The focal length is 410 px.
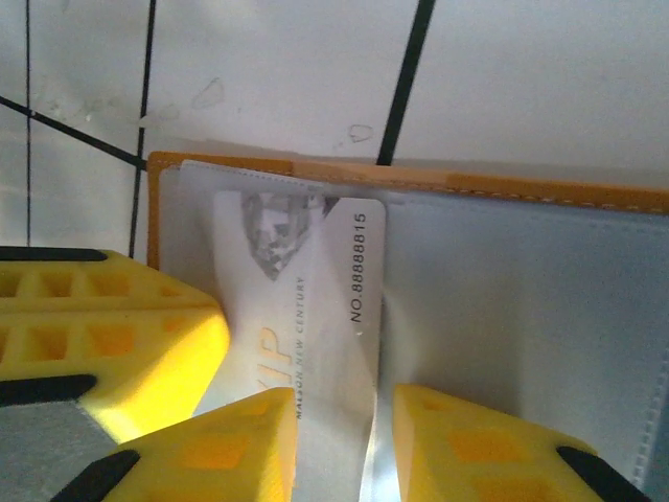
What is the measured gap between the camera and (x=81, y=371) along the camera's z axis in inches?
3.34

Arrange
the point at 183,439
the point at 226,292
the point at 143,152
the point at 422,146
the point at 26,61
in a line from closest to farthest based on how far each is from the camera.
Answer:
the point at 183,439, the point at 422,146, the point at 226,292, the point at 143,152, the point at 26,61

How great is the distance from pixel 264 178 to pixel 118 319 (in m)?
0.050

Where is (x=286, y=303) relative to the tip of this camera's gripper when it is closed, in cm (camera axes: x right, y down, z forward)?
(-1.4, -2.2, 1.4)

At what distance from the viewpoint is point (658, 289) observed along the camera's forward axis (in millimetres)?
67

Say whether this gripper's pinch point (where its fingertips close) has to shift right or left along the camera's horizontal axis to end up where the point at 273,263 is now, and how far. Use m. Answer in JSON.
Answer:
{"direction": "left", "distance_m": 0.018}

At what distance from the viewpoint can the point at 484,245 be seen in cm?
8.2

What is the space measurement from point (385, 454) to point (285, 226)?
0.060 m

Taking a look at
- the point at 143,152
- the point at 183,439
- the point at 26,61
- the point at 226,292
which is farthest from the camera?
the point at 26,61

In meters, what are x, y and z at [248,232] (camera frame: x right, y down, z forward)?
(-0.023, -0.006, 0.112)

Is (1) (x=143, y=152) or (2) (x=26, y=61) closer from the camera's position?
(1) (x=143, y=152)

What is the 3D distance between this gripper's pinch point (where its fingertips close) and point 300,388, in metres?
0.018

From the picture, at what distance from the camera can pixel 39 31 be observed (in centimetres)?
18.4

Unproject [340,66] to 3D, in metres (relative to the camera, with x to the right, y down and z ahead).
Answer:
(0.001, -0.045, 0.098)

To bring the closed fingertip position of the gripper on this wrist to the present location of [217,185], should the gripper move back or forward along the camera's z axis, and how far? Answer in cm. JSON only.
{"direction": "forward", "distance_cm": 2.5}

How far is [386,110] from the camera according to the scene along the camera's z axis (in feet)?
0.305

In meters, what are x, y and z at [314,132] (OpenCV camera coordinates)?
(-0.005, -0.031, 0.105)

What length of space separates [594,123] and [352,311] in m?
0.060

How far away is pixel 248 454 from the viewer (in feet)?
0.208

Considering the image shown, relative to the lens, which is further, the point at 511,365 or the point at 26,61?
the point at 26,61

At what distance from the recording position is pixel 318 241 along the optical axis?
0.100 m

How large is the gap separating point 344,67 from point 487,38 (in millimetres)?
33

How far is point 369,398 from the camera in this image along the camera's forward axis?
0.098 meters

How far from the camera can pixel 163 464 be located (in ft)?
0.199

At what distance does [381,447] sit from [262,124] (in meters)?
0.089

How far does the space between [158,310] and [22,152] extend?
17.4cm

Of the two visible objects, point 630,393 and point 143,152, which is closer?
point 630,393
